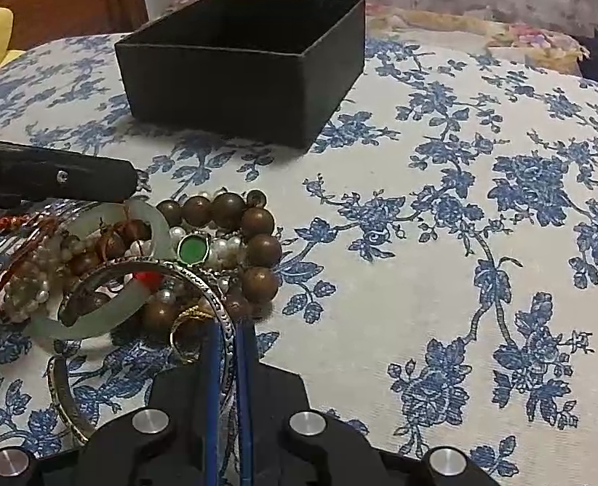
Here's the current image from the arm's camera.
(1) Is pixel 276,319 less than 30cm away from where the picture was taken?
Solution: Yes
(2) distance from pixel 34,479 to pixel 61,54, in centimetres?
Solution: 48.9cm
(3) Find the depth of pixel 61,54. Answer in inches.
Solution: 16.4in
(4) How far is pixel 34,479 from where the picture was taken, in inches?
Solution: 2.3in
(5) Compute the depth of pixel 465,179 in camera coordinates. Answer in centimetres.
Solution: 22.8cm
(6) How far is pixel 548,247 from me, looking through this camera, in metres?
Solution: 0.192m
